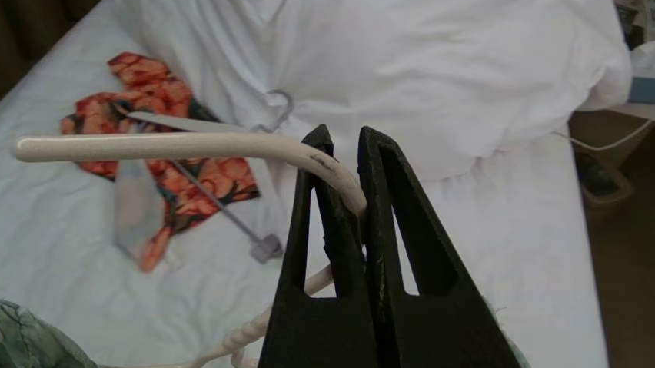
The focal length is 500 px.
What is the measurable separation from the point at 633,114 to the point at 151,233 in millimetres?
1228

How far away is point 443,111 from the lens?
2.813 ft

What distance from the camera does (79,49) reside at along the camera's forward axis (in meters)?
1.10

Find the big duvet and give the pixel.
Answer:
(404,7)

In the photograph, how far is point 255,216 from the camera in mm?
887

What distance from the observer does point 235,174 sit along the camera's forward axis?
90.8cm

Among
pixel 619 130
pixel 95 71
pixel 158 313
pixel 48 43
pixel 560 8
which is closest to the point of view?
pixel 158 313

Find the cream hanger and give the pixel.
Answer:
(166, 146)

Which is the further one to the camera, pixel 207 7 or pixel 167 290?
pixel 207 7

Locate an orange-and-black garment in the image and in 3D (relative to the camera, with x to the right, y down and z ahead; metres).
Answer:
(174, 96), at (-0.303, -0.175, 0.971)

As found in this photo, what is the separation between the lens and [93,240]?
0.82m

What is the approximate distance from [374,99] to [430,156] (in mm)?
151

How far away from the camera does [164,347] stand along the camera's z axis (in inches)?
28.60

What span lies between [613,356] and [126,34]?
1524 mm

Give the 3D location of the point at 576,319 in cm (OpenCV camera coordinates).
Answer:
(40.5, 22.0, 83.0)

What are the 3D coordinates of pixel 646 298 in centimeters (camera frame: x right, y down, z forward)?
(96.0, 34.4, 153.0)

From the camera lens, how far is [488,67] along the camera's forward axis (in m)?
0.87

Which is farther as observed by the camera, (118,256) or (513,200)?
(513,200)

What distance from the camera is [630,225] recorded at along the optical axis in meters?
1.72

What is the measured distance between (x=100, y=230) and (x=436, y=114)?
23.74 inches
